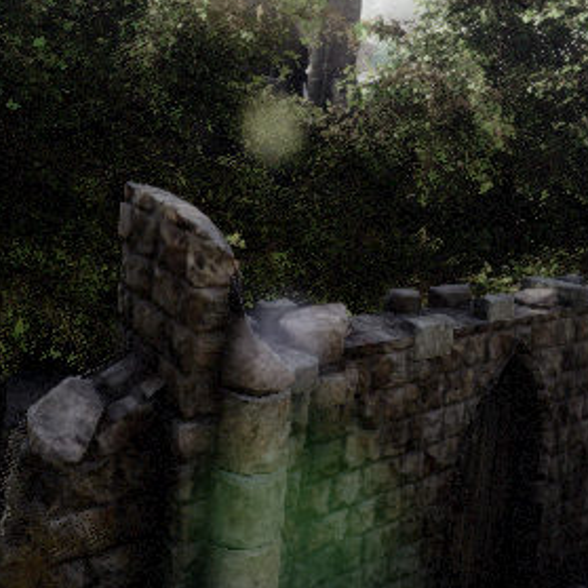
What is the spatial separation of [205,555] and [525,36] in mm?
10628

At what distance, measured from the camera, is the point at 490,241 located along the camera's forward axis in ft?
49.4

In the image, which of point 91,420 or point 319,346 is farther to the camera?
point 319,346

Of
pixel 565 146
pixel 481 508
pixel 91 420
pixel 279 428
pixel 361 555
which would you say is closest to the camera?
pixel 91 420

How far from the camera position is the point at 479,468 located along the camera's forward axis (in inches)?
369

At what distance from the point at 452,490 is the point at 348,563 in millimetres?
1659

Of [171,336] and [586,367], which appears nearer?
[171,336]

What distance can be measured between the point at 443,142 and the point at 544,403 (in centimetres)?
407

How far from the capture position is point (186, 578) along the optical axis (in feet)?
18.9

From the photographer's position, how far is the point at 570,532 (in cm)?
1090

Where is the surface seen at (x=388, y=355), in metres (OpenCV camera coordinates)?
(0.98, 0.60, 7.13)

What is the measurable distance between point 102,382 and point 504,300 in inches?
197

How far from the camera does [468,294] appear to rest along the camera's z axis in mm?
8749

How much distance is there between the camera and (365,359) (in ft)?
22.7

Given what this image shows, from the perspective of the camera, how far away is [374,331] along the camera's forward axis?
7241mm

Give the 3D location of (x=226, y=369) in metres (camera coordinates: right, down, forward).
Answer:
(-0.52, 0.56, 5.30)

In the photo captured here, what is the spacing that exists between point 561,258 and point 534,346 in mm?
4258

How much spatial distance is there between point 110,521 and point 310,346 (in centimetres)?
222

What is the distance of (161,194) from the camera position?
544 cm

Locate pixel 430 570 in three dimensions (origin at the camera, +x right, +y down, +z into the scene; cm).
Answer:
(166, 331, 870)

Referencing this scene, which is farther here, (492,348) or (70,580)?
(492,348)

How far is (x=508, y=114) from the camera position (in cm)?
1001

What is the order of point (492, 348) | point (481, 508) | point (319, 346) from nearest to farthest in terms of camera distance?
point (319, 346)
point (492, 348)
point (481, 508)
